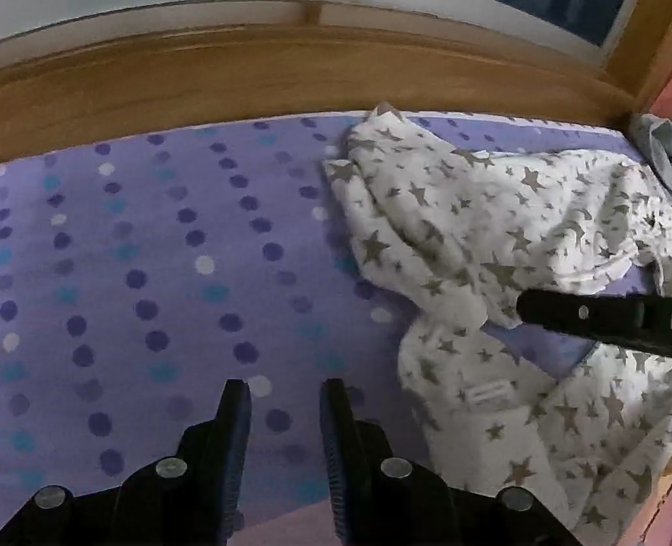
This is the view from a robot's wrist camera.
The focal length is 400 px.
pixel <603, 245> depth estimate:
34.8 cm
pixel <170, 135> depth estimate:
27.6 cm
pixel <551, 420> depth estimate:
21.6 cm
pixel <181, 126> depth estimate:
28.9 cm
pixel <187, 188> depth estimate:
25.3 cm
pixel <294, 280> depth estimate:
23.7 cm
